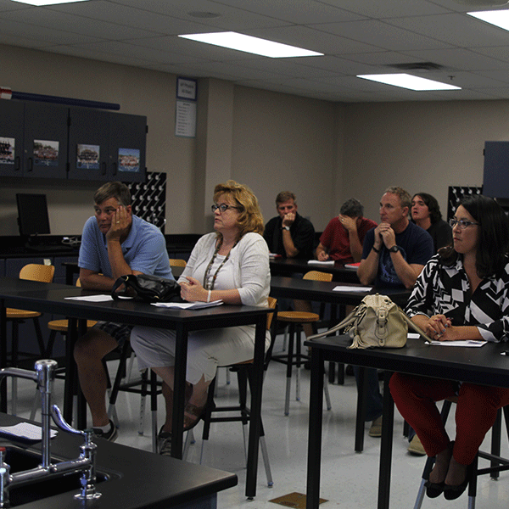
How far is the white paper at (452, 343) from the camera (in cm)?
298.2
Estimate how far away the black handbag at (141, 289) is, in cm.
359.4
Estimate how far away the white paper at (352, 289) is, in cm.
484.0
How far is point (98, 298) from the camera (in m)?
3.693
